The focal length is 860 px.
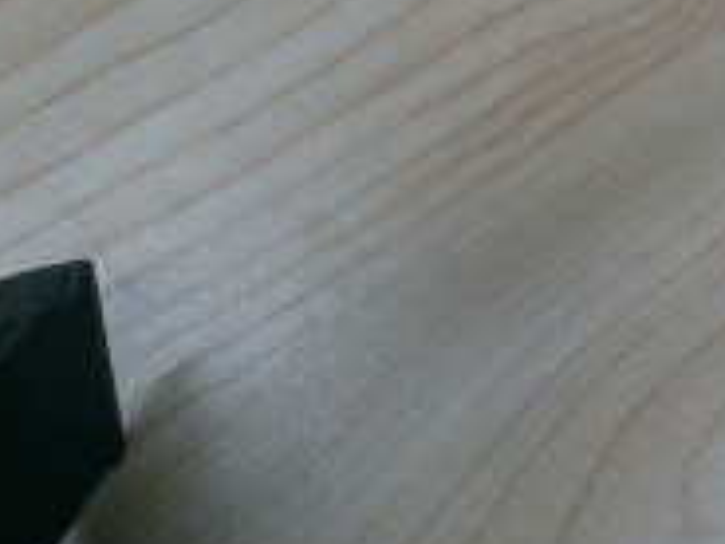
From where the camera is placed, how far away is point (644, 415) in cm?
9.3

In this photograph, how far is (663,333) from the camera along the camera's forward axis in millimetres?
96

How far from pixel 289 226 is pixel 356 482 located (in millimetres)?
33

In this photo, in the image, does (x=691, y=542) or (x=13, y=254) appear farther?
(x=13, y=254)

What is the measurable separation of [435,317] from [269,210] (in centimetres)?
2.5

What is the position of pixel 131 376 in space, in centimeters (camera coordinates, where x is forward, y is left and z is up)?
(10.2, 2.6, -1.2)

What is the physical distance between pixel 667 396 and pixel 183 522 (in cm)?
5.6

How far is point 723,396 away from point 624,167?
3.1 centimetres

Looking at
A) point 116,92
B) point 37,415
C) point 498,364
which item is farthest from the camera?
point 116,92

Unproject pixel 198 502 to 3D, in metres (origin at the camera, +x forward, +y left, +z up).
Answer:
(0.095, 0.017, -0.025)

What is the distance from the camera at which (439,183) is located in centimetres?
10.8

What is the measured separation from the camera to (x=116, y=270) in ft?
0.354

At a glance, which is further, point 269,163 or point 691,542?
point 269,163

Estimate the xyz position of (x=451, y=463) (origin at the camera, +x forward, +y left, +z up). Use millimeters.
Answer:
(93, -10, -21)

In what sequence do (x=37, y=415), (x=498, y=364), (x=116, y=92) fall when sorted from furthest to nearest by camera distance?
(x=116, y=92), (x=498, y=364), (x=37, y=415)

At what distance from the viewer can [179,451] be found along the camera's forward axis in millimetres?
98

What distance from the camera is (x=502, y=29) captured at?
0.382 feet

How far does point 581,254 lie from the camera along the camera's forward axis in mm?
102

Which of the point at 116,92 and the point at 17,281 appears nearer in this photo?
the point at 17,281

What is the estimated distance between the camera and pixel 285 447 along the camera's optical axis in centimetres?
9.6

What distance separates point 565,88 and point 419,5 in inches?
0.94

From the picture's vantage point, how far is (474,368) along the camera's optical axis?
0.319 feet
